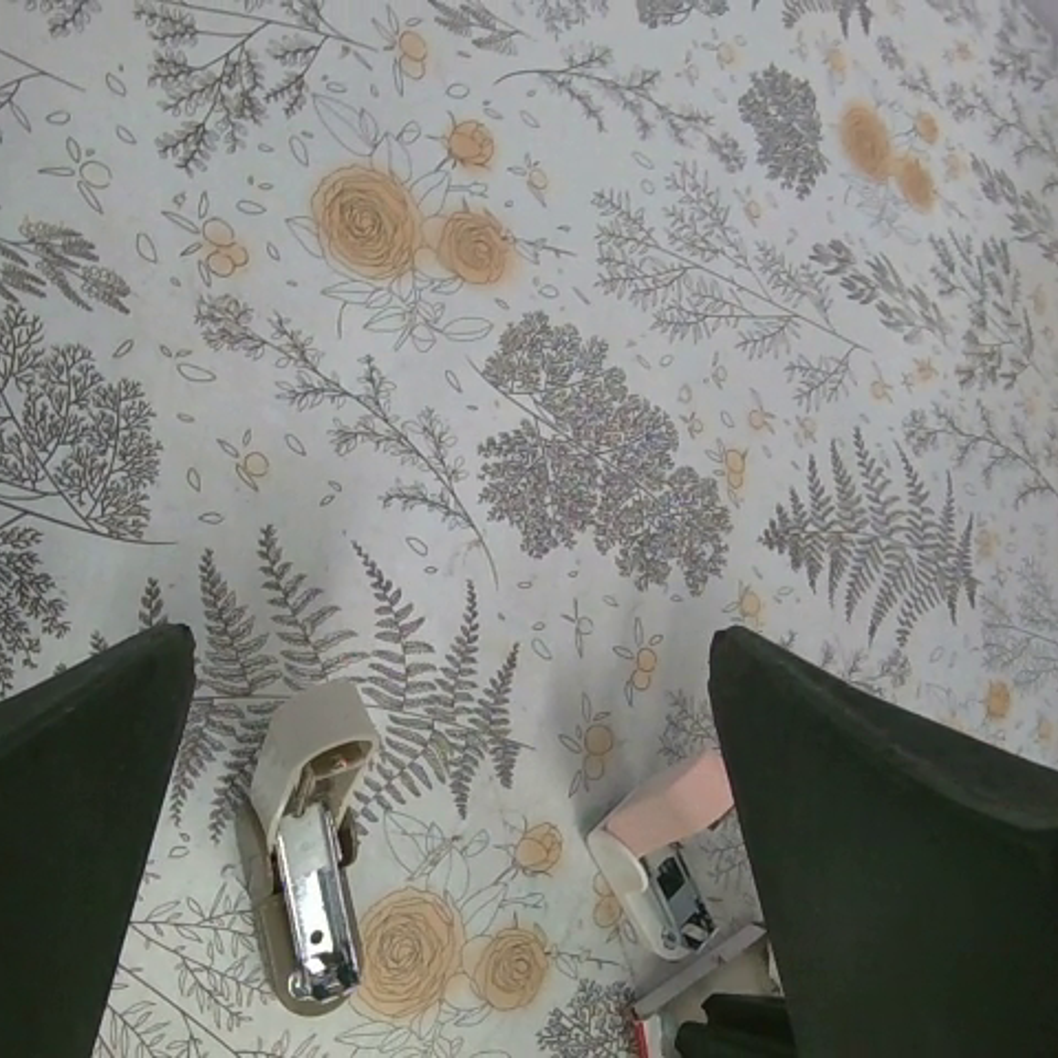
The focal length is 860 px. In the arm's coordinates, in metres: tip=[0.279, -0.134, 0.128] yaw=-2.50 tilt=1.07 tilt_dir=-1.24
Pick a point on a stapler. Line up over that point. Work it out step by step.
Stapler: pixel (298, 843)
Going straight down, the gripper lands at: (254, 645)
Error right in the image: about 0.009 m
Error up in the image: about -0.054 m
Image right, in the arm's axes = (cos(yaw), sin(yaw)) = (cos(-2.50), sin(-2.50)) = (-0.801, -0.598)
Image up, in the arm's axes = (-sin(yaw), cos(yaw)) = (0.598, -0.801)
Move = error right * image right + error up * image up = 0.009 * (-0.801, -0.598) + (-0.054) * (0.598, -0.801) = (-0.040, 0.038) m
Goal = tip + move = (0.279, -0.134) + (-0.040, 0.038) = (0.239, -0.096) m
Length of the move = sqrt((-0.040)^2 + 0.038^2) = 0.055 m
Lined up before moving (within 0.02 m)? 0.055 >= 0.02, so no
